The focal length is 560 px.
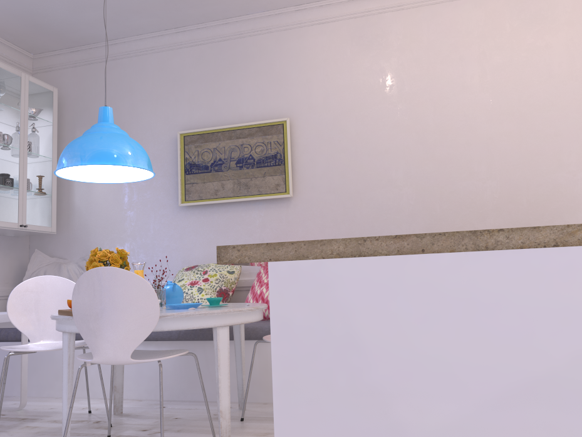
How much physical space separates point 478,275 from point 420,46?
3375 millimetres

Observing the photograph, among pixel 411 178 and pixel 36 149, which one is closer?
pixel 411 178

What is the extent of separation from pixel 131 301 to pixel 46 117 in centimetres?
306

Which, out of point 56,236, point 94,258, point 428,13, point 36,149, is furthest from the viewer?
point 56,236

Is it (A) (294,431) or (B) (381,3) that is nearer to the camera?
(A) (294,431)

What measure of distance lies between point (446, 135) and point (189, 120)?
210 centimetres

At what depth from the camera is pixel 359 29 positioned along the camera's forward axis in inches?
171

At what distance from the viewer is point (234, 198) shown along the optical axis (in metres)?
4.43

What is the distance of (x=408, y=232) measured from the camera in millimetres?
4090

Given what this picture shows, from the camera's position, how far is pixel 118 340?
7.71 feet

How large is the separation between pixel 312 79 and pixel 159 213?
1.69 m

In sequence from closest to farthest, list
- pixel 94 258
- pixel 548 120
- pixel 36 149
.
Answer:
pixel 94 258, pixel 548 120, pixel 36 149

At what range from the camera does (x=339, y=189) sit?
14.0 ft

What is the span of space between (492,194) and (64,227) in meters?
3.59

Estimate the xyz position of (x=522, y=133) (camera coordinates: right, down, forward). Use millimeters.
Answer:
(1628, -596, 3936)

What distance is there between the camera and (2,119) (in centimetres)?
427

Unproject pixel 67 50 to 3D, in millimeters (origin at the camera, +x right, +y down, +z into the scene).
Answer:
(-2040, -1531, 5013)

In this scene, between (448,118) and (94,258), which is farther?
(448,118)

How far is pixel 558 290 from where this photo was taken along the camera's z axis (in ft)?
3.74

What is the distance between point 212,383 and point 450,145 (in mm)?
2364

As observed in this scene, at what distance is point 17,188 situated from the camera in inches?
173

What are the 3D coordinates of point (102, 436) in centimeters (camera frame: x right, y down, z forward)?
(-96, 111, 284)

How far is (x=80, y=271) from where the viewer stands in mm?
4792
